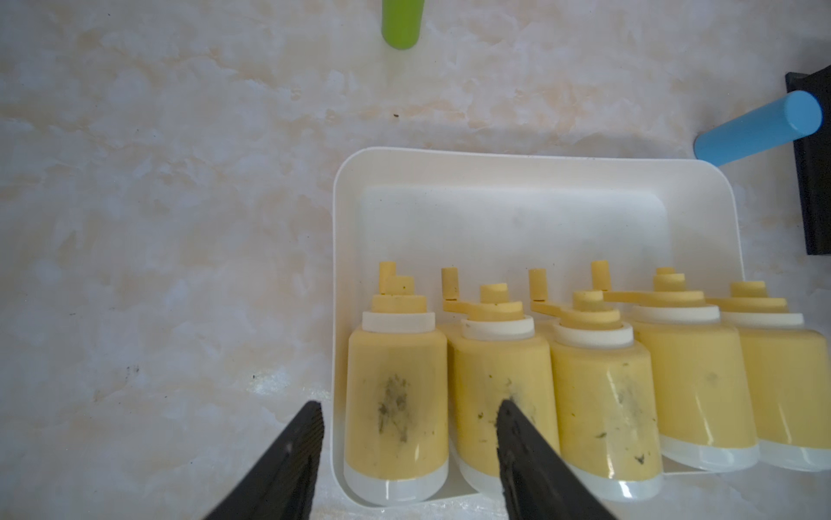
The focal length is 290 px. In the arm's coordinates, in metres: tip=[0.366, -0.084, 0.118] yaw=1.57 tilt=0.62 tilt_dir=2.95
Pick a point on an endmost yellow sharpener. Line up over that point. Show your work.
Endmost yellow sharpener: at (396, 387)
Going straight down, the gripper lands at: (405, 397)
Error right in the image: about -0.003 m
Error up in the image: about 0.004 m
Image right, in the arm's axes = (cos(yaw), sin(yaw)) = (cos(1.57), sin(1.57)) = (0.001, 1.000)
Image up, in the arm's axes = (-sin(yaw), cos(yaw)) = (-1.000, 0.001)
Move = error right * image right + error up * image up = -0.003 * (0.001, 1.000) + 0.004 * (-1.000, 0.001) = (-0.004, -0.003) m
Goal = tip + move = (0.366, -0.084) + (-0.004, -0.003) = (0.362, -0.087) m
Length of the move = sqrt((-0.004)^2 + (-0.003)^2) = 0.005 m
Already lined up (within 0.02 m)? 0.005 < 0.02, so yes
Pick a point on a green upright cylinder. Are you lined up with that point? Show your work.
Green upright cylinder: at (401, 23)
Going straight down, the gripper lands at: (405, 397)
Error right in the image: about 0.005 m
Error up in the image: about 0.216 m
Image right, in the arm's axes = (cos(yaw), sin(yaw)) = (cos(1.57), sin(1.57)) = (0.001, 1.000)
Image up, in the arm's axes = (-sin(yaw), cos(yaw)) = (-1.000, 0.001)
Move = error right * image right + error up * image up = 0.005 * (0.001, 1.000) + 0.216 * (-1.000, 0.001) = (-0.216, 0.005) m
Goal = tip + move = (0.366, -0.084) + (-0.216, 0.005) = (0.150, -0.079) m
Length of the move = sqrt((-0.216)^2 + 0.005^2) = 0.216 m
Lined up (within 0.02 m)? 0.216 >= 0.02, so no
